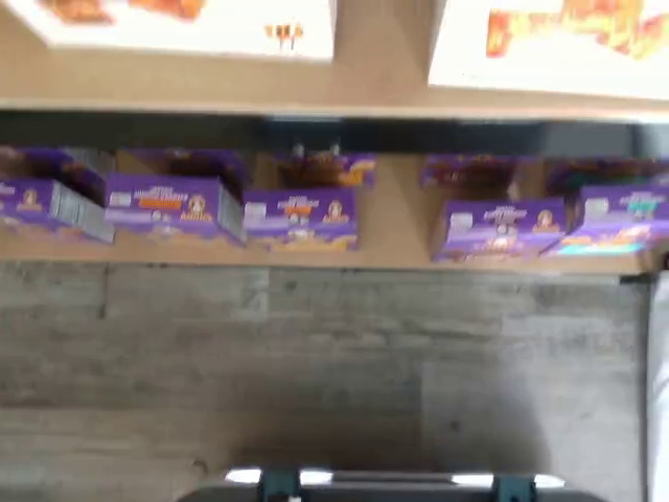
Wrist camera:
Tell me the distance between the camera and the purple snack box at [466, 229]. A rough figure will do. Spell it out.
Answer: seven hundred forty-five millimetres
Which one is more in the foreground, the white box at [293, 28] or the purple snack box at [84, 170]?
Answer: the white box
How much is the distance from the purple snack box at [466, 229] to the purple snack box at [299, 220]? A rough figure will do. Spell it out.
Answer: two hundred millimetres
